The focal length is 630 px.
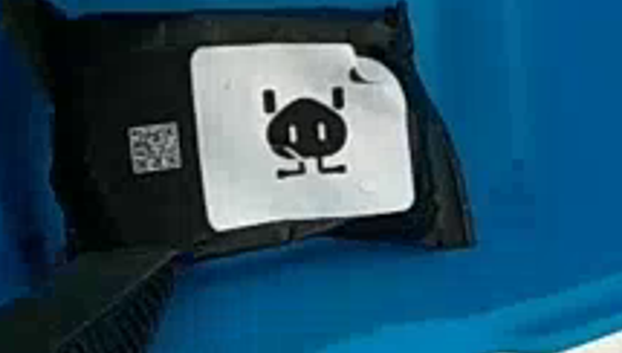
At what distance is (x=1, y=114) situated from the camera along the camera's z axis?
0.198 meters

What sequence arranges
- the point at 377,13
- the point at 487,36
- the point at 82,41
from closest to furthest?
1. the point at 82,41
2. the point at 377,13
3. the point at 487,36

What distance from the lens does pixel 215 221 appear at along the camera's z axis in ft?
0.649

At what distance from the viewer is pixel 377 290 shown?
192mm

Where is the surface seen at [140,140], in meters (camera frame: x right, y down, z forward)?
(-0.048, -0.011, 0.189)

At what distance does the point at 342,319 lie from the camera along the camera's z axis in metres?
0.177

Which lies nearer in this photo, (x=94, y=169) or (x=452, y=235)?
(x=94, y=169)

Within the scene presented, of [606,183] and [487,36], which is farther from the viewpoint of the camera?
[487,36]

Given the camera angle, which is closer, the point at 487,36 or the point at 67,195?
the point at 67,195

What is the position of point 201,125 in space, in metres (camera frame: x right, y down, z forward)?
(-0.032, -0.015, 0.193)

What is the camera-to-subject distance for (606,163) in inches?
8.39

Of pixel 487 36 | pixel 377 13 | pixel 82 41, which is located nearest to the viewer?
pixel 82 41

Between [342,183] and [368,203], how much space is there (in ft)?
0.034

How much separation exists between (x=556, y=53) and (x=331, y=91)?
0.092 meters

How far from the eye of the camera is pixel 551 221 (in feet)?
0.761

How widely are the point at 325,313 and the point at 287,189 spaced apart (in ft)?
0.133

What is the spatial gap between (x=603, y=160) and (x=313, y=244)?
107 mm

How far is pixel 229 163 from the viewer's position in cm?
19.6

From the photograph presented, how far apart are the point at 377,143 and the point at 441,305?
5.4 cm

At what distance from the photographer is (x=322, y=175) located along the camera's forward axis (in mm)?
198

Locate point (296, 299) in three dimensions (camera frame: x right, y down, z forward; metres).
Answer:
(-0.004, 0.036, 0.189)

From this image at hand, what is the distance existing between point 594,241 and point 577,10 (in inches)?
3.30

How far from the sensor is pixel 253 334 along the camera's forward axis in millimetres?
174
